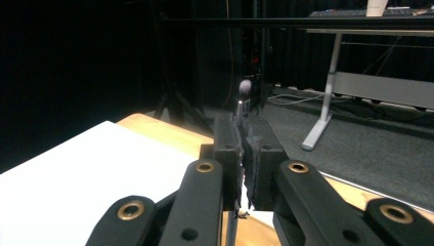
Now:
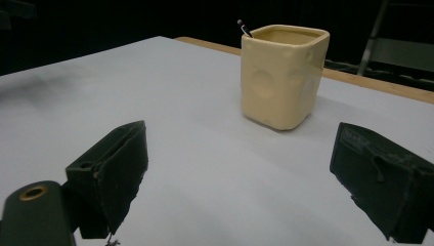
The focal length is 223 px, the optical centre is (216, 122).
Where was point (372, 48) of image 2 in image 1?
[332, 82]
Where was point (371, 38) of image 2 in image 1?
[330, 73]
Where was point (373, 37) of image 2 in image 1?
[332, 72]
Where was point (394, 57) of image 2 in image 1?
[354, 89]
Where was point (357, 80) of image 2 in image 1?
hidden
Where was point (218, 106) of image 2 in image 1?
out of view
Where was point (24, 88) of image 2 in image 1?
out of view
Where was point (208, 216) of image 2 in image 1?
out of view
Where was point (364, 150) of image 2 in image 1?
on the gripper
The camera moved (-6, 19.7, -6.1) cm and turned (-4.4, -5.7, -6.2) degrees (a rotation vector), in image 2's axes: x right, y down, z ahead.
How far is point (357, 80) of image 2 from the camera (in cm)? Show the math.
In image 1: hidden, so can't triangulate
Estimated depth ≈ 44.8 cm
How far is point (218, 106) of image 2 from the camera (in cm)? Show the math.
In image 1: out of view, so can't triangulate
Estimated depth ≈ 34.7 cm
